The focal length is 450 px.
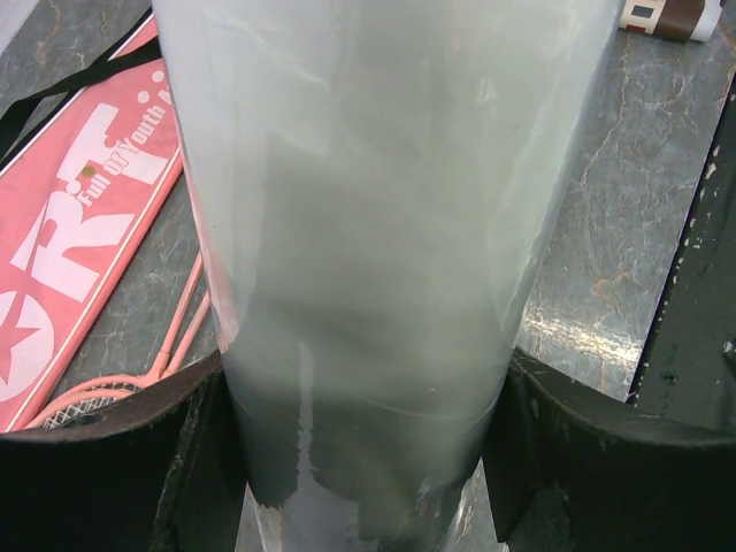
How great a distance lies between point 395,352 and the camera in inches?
3.06

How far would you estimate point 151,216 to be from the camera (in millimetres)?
391

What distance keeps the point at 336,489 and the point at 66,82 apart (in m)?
0.520

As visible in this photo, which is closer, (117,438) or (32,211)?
(117,438)

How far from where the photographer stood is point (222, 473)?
4.00 inches

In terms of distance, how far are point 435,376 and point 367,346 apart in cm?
1.5

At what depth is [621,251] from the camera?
12.40 inches

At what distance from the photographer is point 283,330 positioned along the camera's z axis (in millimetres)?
78

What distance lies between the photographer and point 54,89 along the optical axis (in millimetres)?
447

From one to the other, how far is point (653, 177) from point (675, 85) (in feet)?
0.266

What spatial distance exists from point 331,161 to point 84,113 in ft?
1.594

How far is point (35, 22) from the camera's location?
1.672ft

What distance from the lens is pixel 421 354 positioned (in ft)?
0.258

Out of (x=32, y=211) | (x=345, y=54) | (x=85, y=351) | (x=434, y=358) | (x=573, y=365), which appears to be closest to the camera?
(x=345, y=54)

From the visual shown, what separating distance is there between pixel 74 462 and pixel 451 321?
0.185ft

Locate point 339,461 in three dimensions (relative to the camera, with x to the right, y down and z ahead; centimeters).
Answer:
(-0.7, 3.8, 9.2)

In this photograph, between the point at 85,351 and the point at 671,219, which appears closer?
the point at 671,219

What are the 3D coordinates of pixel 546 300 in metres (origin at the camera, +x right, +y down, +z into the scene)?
(0.121, 0.016, 0.316)

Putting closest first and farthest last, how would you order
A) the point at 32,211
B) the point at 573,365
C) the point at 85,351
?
the point at 573,365, the point at 85,351, the point at 32,211

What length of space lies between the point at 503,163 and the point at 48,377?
419 mm

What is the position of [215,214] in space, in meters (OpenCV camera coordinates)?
(-0.025, -0.010, 0.071)

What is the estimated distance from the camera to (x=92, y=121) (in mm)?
423

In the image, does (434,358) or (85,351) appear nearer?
(434,358)
